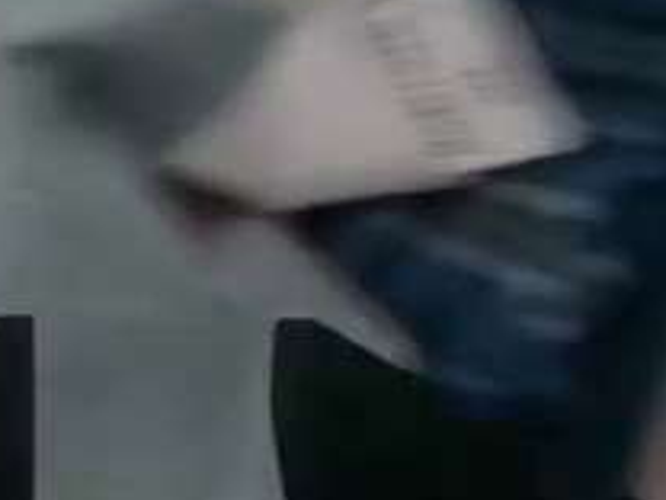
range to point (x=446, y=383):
22.1 centimeters.
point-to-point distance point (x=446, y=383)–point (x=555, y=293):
2.8 centimeters.
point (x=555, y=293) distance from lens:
22.5 centimeters.
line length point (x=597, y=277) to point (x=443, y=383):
3.7 centimeters.
